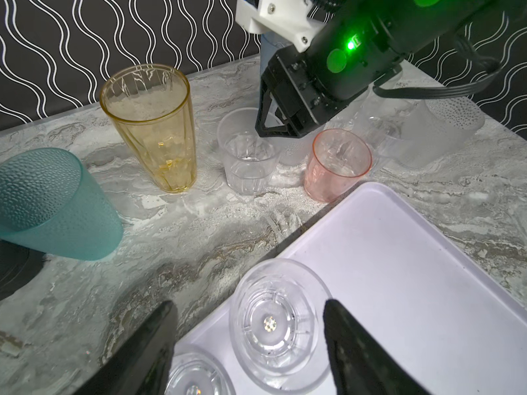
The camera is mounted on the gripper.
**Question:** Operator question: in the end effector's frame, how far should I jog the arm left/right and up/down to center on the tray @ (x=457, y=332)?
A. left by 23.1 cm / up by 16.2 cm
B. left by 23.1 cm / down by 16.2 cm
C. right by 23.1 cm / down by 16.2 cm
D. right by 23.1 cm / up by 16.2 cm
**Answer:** C

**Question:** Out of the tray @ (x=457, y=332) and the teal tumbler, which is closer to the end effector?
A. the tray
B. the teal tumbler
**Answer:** B

